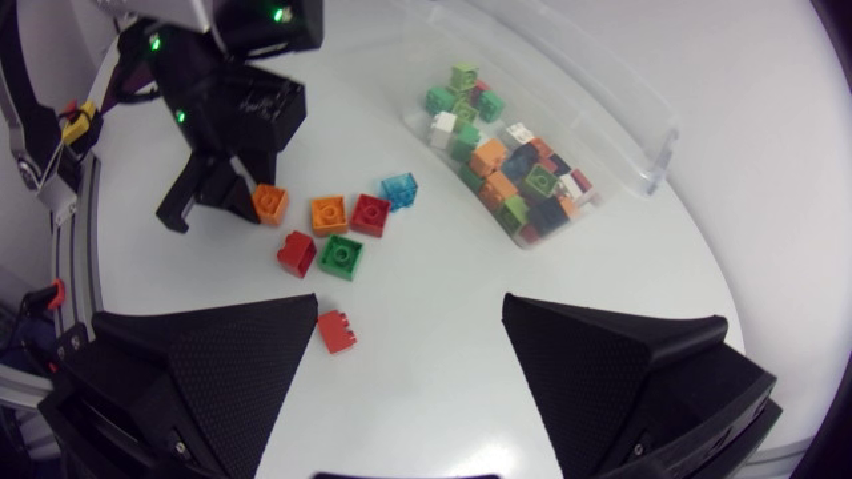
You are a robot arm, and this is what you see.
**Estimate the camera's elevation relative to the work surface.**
26.9 centimetres

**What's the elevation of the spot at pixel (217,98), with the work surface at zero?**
15.6 centimetres

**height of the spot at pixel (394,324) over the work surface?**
0.0 centimetres

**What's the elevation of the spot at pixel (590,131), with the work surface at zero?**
17.4 centimetres

